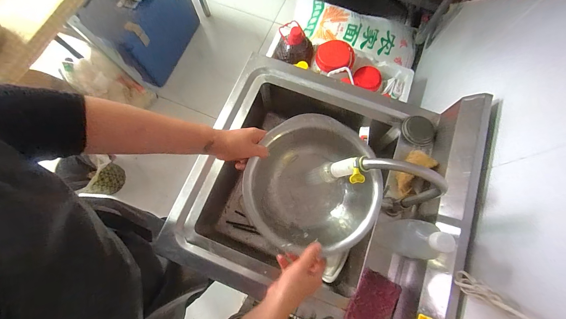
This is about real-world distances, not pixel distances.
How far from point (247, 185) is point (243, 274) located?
8.52 inches

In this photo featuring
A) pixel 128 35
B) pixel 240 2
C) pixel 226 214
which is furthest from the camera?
pixel 240 2

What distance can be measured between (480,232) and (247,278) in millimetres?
479

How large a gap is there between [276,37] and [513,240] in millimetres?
1027

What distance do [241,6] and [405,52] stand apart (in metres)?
1.62

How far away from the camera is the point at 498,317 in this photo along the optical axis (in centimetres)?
36.6

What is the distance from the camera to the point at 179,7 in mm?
1429

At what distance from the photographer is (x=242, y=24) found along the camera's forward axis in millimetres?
1777

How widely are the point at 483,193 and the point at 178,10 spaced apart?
5.383ft

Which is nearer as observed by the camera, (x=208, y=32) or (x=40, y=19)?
(x=40, y=19)

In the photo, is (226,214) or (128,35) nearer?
(226,214)

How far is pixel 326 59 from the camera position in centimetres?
98.5

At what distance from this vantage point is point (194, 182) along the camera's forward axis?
637 mm

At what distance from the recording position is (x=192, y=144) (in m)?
0.45

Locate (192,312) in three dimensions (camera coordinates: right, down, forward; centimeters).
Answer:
(-44.8, 76.0, 123.6)

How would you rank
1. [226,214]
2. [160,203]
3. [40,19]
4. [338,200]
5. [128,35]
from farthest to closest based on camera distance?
[160,203], [128,35], [40,19], [226,214], [338,200]

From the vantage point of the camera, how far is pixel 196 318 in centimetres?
121.8

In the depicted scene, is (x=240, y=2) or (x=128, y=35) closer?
(x=128, y=35)

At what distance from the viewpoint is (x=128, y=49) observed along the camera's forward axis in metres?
1.31

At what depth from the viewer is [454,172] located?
1.729 feet

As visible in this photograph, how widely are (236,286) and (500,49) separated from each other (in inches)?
44.89

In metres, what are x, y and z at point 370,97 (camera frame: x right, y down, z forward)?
(0.244, -0.171, 0.691)

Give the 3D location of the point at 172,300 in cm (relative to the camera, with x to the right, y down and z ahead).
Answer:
(-24.3, 31.0, 54.6)
